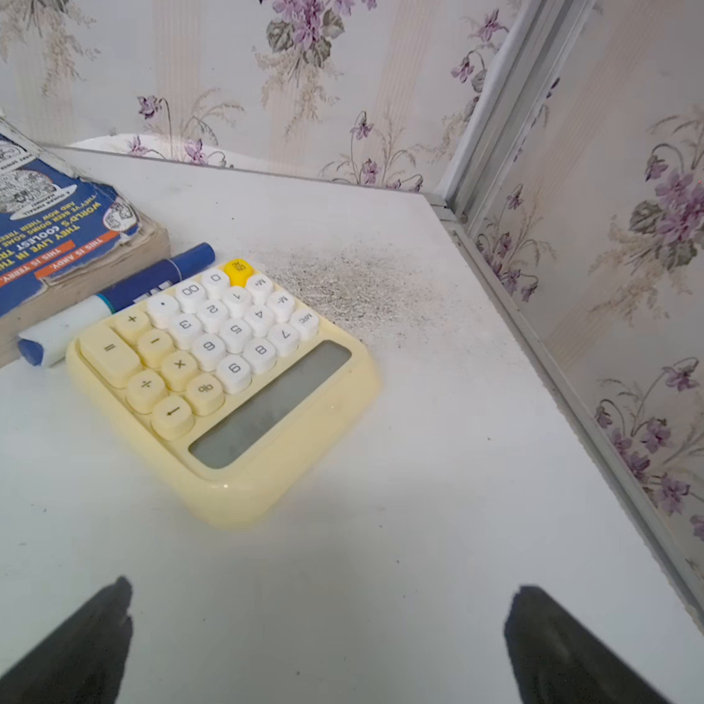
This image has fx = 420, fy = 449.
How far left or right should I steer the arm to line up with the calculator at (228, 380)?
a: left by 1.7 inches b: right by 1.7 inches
a: left by 1.7 inches

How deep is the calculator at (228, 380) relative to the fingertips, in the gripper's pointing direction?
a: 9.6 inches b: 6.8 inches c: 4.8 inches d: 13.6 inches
c: 4.8 inches

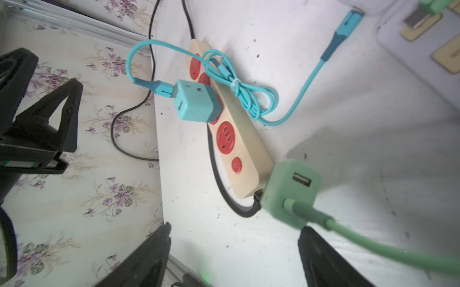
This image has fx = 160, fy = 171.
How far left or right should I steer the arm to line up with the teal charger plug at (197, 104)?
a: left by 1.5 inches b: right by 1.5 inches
a: left by 1.5 inches

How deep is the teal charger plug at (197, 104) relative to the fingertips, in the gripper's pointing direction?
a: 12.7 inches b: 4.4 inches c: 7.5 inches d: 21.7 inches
b: 4.4 inches

